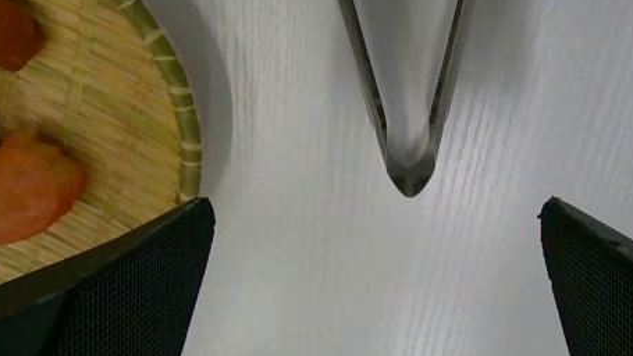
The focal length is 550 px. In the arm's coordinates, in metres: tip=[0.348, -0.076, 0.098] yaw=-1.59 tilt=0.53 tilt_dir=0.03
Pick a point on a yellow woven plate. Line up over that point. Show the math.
Yellow woven plate: at (106, 91)
Where the gripper would land: (381, 116)
Gap right in the image: about -0.107 m
Gap up in the image: about 0.012 m
Image right, in the arm's axes = (cos(yaw), sin(yaw)) = (cos(-1.59), sin(-1.59)) = (-0.019, -1.000)
Image up, in the arm's axes = (-sin(yaw), cos(yaw)) = (1.000, -0.019)
Move = gap right * image right + gap up * image up = -0.107 * (-0.019, -1.000) + 0.012 * (1.000, -0.019) = (0.014, 0.107) m
Target = tip + move = (0.348, -0.076) + (0.014, 0.107) = (0.362, 0.031) m
Distance to move = sqrt(0.014^2 + 0.107^2) = 0.108 m
Lined up before moving (within 0.02 m)? 0.108 >= 0.02, so no
